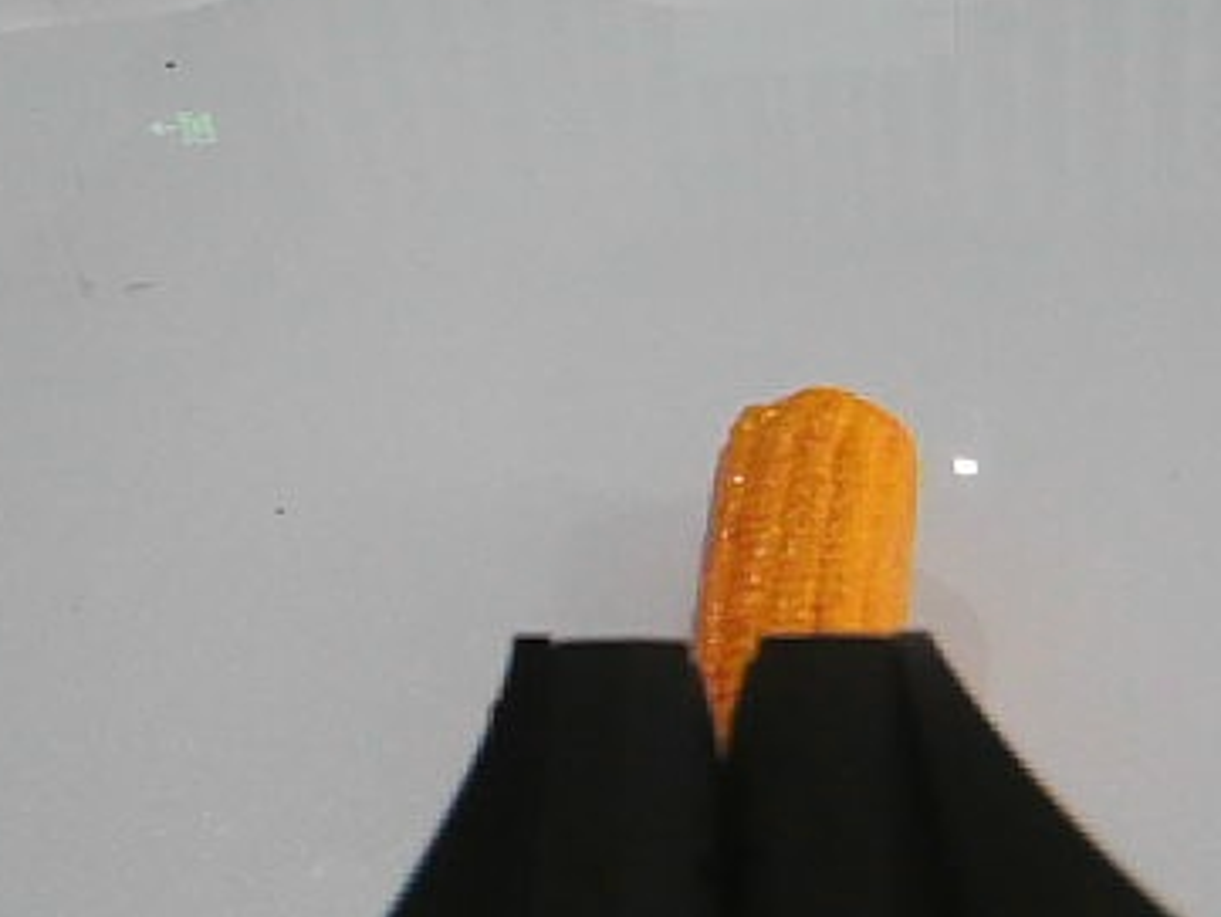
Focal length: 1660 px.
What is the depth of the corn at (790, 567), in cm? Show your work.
Real span: about 4.6 cm
Opposite edges: (701, 558), (913, 580)
Apparent span = sqrt((913 - 701)^2 + (580 - 558)^2) = 213 px
Depth = focal length * real span / apparent span = 1660 * 4.6 / 213 = 35.8 cm
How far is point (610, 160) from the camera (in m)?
0.619
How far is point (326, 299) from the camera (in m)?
0.545
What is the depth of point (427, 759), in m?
0.357
